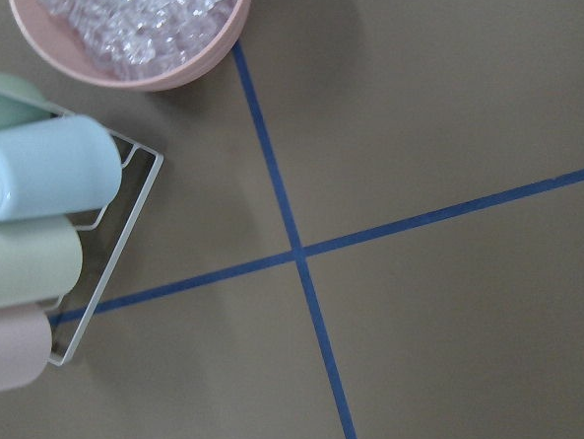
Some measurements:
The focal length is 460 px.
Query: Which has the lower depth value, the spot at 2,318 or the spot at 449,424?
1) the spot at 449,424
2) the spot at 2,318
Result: 2) the spot at 2,318
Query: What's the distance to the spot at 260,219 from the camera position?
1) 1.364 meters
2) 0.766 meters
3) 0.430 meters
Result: 3) 0.430 meters
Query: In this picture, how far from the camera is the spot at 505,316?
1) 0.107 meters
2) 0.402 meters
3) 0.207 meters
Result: 2) 0.402 meters
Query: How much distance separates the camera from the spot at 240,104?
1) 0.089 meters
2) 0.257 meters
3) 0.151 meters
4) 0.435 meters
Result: 4) 0.435 meters
